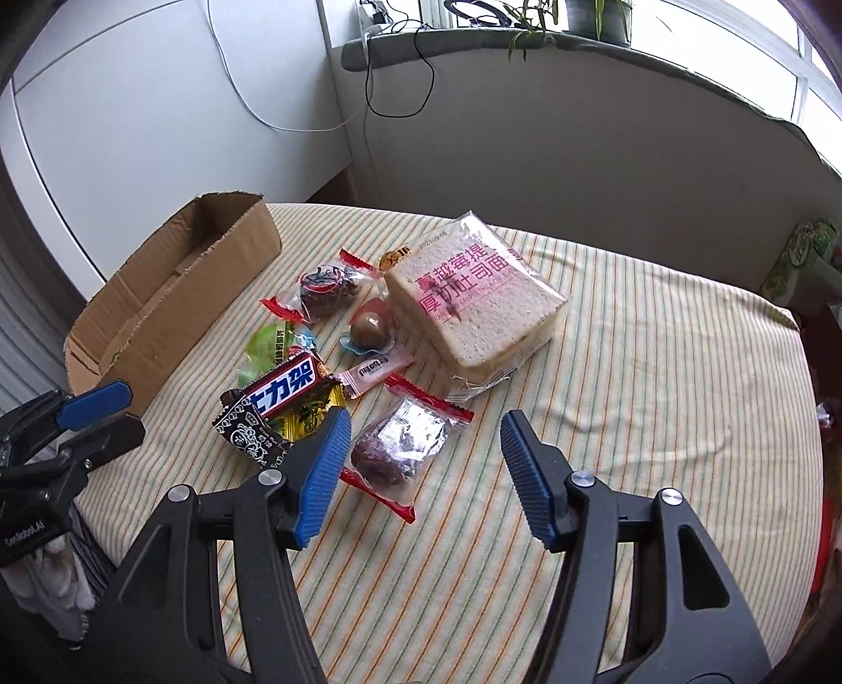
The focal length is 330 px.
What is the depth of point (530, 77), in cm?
42.4
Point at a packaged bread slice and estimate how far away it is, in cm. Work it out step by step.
Position in the image: (463, 288)
Edges: (425, 337), (526, 263)
Size in the image = √((526 − 425)² + (337 − 263)²) = 125 px
Real size ≈ 8.0 cm
Depth = focal length × real size / size in the image = 330 × 8.0 / 125 = 21.1 cm
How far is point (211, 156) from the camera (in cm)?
38.9
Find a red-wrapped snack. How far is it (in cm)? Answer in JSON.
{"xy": [396, 447], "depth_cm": 14.3}
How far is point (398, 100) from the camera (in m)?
0.552
